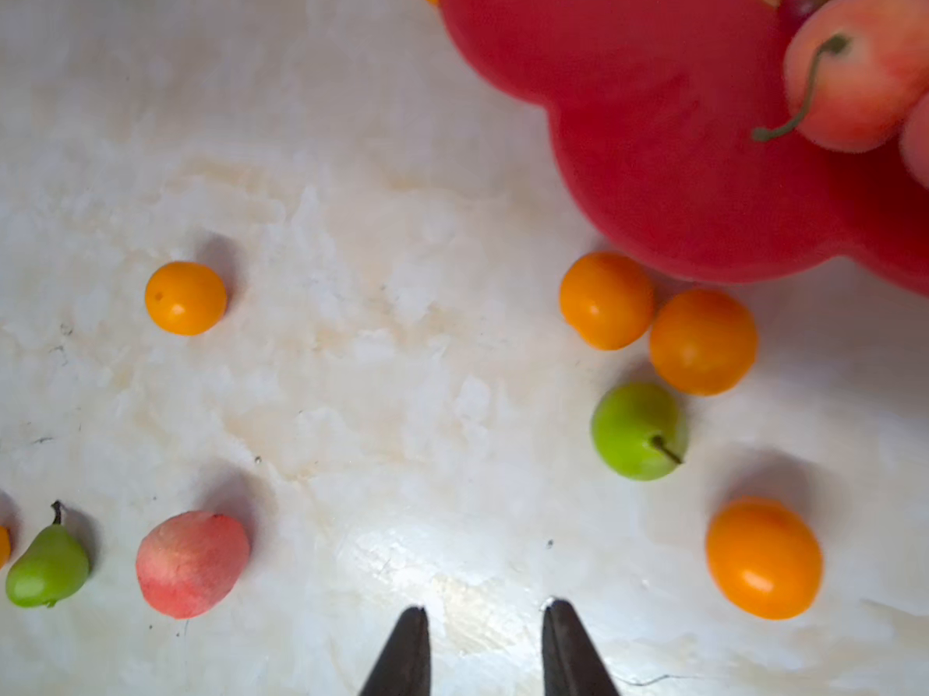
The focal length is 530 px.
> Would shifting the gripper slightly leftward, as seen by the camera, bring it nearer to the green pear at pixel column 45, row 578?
yes
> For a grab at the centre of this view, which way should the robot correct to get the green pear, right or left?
left
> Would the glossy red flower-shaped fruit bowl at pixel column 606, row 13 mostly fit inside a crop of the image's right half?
yes
